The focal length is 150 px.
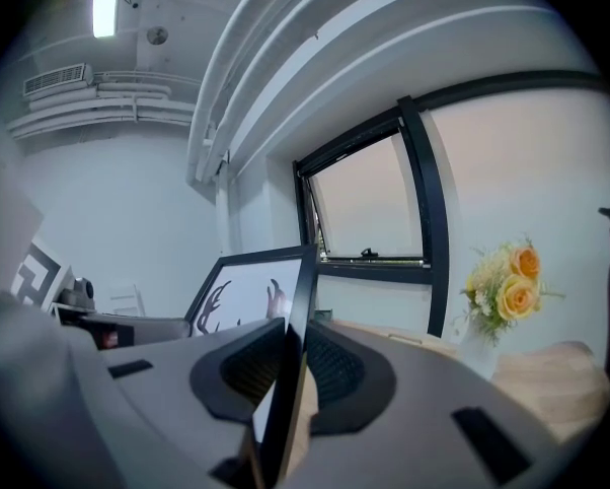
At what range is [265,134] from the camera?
3.419 ft

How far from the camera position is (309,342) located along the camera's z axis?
0.099 m

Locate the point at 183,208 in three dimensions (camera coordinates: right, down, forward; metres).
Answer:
(-1.408, -0.428, 1.479)

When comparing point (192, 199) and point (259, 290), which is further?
point (192, 199)

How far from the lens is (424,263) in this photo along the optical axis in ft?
2.058

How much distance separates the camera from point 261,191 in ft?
3.749

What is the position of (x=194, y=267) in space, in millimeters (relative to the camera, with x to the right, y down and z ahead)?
(-1280, 261, 1521)

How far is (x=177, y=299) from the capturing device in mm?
1371

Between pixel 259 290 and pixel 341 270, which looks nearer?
pixel 259 290

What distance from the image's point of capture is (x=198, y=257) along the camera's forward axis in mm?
1561

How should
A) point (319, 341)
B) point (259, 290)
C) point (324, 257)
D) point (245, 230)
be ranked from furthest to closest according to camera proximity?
point (245, 230)
point (324, 257)
point (259, 290)
point (319, 341)

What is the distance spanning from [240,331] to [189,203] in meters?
2.030

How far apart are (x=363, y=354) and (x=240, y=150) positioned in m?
1.591

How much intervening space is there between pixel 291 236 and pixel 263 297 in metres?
1.041

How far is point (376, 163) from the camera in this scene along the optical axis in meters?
0.865

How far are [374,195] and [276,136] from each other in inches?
30.93

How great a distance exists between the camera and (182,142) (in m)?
1.421

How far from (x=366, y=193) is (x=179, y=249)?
6.308 feet

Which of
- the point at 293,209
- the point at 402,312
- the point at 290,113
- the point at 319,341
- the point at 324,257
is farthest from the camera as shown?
the point at 324,257

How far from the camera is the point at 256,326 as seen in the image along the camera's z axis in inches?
3.67

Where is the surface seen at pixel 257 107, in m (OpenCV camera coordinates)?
(-0.320, -0.963, 0.833)

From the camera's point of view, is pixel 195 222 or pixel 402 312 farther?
pixel 195 222

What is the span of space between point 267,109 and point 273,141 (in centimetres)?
22.8
